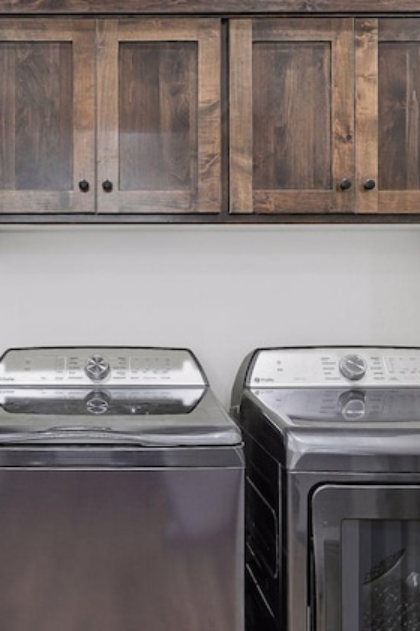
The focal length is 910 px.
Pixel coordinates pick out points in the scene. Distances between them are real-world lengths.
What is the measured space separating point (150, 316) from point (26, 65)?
33.4 inches

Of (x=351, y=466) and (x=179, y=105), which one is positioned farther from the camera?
(x=179, y=105)

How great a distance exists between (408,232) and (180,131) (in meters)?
0.85

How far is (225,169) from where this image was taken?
2503 millimetres

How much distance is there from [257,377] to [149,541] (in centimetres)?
78

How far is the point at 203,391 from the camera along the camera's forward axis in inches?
96.8

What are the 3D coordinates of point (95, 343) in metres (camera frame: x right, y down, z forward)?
(-0.36, 0.09, 2.81)

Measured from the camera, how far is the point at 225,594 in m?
1.88

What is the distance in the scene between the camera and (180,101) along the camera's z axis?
249cm

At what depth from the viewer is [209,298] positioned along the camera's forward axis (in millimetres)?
2849

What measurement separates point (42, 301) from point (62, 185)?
1.57ft

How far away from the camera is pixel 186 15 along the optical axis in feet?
8.13

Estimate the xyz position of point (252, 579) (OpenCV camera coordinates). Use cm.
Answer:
(11, 67, 234)

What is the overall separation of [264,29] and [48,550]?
1.50m

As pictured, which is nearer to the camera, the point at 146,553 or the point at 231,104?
the point at 146,553

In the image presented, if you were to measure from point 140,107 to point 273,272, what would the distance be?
70cm

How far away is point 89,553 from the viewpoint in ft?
6.08

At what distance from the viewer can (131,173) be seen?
97.7 inches

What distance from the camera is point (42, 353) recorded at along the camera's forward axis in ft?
8.48

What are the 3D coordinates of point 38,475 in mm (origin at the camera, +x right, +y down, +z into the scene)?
(-356, 331, 1846)
